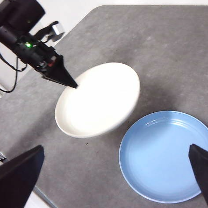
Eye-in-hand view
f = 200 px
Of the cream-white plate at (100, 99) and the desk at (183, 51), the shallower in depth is the cream-white plate.
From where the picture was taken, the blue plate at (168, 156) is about 41 centimetres away.
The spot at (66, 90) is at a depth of 48 centimetres.
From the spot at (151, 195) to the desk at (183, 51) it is 42 centimetres.
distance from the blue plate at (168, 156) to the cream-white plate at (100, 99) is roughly 19 centimetres
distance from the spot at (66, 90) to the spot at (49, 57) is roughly 9 centimetres
